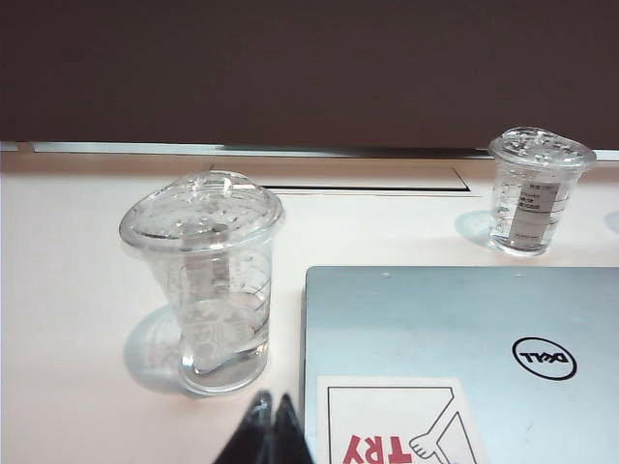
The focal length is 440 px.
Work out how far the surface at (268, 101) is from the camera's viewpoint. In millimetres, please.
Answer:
672 mm
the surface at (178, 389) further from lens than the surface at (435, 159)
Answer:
no
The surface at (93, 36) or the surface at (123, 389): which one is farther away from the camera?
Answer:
the surface at (93, 36)
